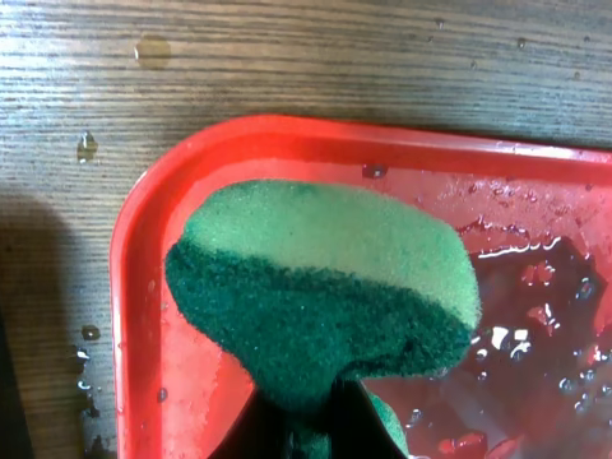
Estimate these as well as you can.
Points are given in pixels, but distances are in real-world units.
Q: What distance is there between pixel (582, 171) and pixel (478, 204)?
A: Looks like 4.2 centimeters.
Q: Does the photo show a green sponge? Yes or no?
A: yes
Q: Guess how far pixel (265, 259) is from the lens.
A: 6.9 centimeters from the camera.
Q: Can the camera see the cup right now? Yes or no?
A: no
